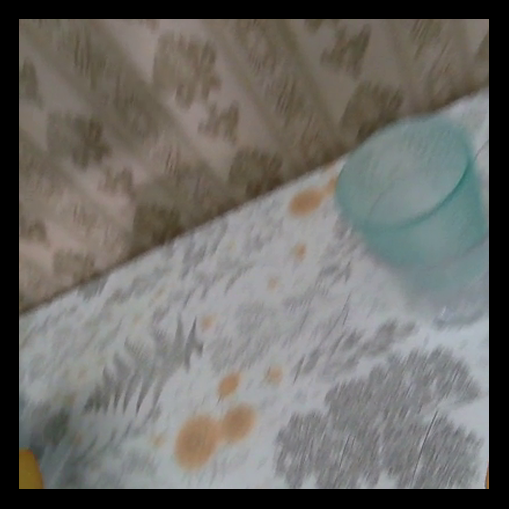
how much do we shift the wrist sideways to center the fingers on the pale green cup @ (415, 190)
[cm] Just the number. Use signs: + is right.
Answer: 9
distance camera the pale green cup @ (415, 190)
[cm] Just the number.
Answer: 26
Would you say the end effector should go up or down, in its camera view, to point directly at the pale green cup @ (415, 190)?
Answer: up
